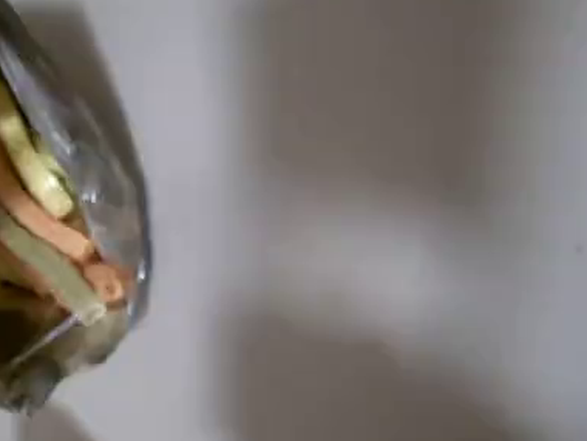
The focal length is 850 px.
**From the camera's point of view, how much farther is the spot at pixel <345, 229> than the spot at pixel <507, 70>?
A) 3.7 centimetres
B) 2.3 centimetres
C) 5.9 centimetres
D) 1.5 centimetres**
A

**Estimate the real-world distance between the spot at pixel <334, 127> and the spot at pixel <345, 229>.**
2.0 centimetres

**Quick one: the spot at pixel <156, 389> nearer the lens than the spot at pixel <280, 319>?
A) Yes
B) No**
B

**Which would the camera see as farther away: the spot at pixel <334, 127> or the spot at pixel <559, 183>?
A) the spot at pixel <559, 183>
B) the spot at pixel <334, 127>**
B

**Give me the depth of the spot at pixel <519, 64>.
A) 8.6 centimetres
B) 12.5 centimetres**
B

